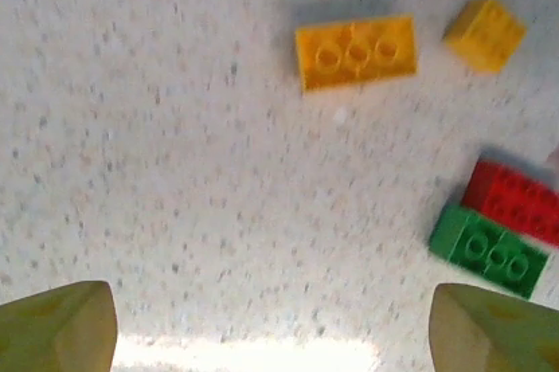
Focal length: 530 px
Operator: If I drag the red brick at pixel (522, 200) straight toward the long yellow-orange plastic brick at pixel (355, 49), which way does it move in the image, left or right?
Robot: left
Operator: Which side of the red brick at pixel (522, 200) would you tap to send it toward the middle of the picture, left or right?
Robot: right
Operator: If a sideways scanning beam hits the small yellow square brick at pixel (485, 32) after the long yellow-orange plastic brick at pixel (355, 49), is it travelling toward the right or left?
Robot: right
